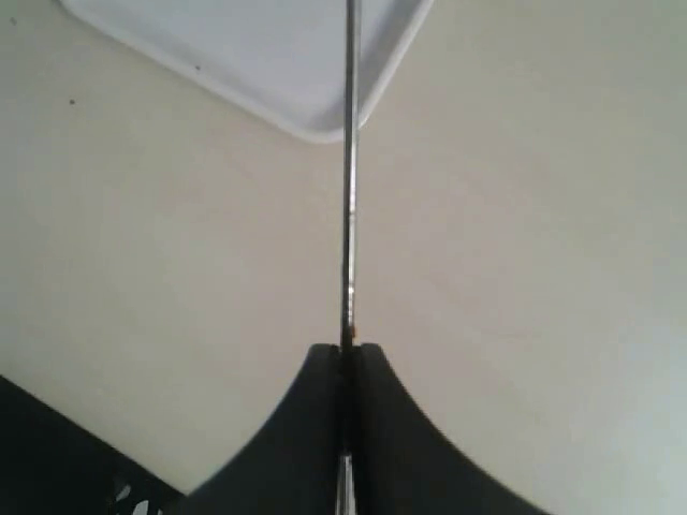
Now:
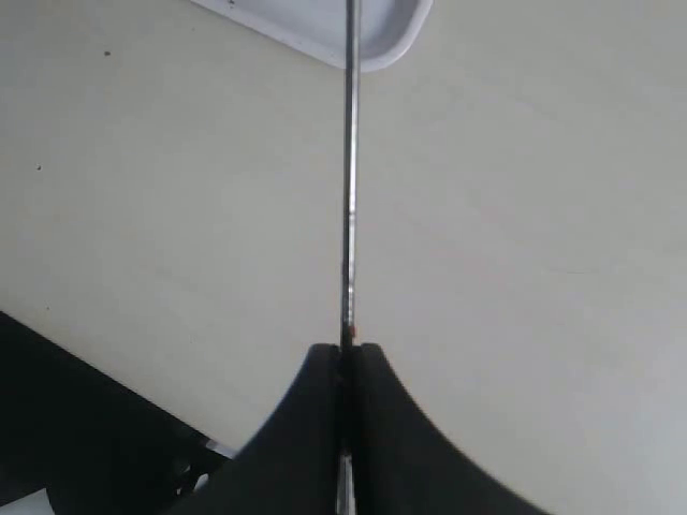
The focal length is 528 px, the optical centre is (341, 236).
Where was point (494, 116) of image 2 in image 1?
[432, 193]
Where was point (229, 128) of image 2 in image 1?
[187, 182]
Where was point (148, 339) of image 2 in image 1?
[94, 376]
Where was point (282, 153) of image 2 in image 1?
[237, 210]
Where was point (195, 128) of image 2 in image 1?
[155, 180]
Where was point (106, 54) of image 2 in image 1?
[71, 102]
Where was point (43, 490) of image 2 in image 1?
out of view
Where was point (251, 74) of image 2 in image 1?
[212, 135]
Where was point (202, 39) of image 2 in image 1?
[167, 98]
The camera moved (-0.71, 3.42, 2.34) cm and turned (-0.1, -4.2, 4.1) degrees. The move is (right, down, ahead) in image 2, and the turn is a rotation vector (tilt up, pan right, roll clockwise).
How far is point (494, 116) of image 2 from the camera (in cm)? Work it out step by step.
In image 1: (432, 193)
Lens distortion: small
Corrected for the turn = (432, 193) rotated by (0.1, 4.2, -4.1) degrees = (469, 184)
Shift in y = 184 − 116 = 68 px
Pixels from centre = 184 − 236 = -52 px
Depth = (focal length × move down − pixels from centre × move ahead) ÷ shift = (528 × 3.42 − (-52) × 2.34) ÷ 68 = (1805.76 − (-121.68)) ÷ 68 = 1927.44 ÷ 68 = 28.3 cm
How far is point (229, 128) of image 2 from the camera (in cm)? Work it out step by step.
In image 1: (187, 182)
Lens distortion: small
Corrected for the turn = (187, 182) rotated by (0.1, 4.2, -4.1) degrees = (225, 192)
Shift in y = 192 − 128 = 64 px
Pixels from centre = 192 − 236 = -44 px
Depth = (focal length × move down − pixels from centre × move ahead) ÷ shift = (528 × 3.42 − (-44) × 2.34) ÷ 64 = (1805.76 − (-102.96)) ÷ 64 = 1908.72 ÷ 64 = 29.8 cm
